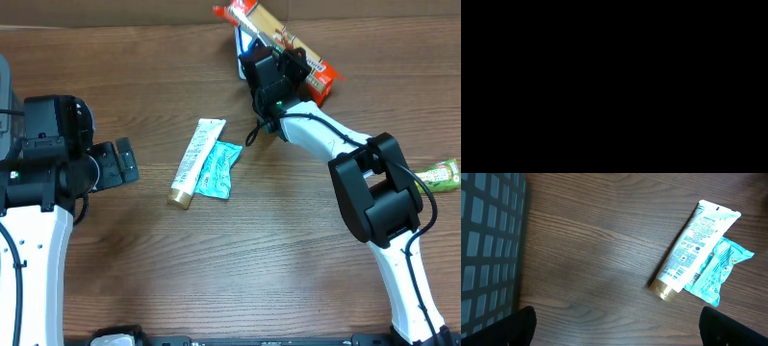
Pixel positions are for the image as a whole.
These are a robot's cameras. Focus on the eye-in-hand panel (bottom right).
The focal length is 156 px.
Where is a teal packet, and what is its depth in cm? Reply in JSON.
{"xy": [717, 271], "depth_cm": 28.2}
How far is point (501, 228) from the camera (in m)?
0.210
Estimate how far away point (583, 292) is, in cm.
31.0
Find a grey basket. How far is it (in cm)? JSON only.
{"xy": [489, 245], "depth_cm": 19.2}
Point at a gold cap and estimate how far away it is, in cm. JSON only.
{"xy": [664, 290], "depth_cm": 27.1}
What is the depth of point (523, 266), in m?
0.305
